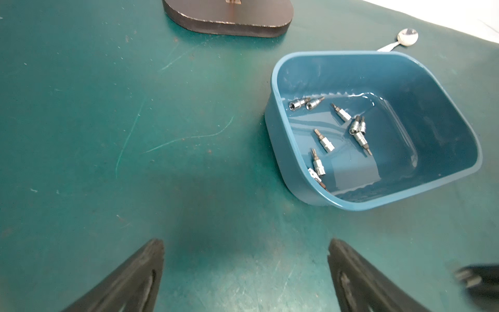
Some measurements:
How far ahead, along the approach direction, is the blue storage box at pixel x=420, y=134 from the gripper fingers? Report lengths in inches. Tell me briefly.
6.6 inches or so.
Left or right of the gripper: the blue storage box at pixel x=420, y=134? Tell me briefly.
Confirmed: right.
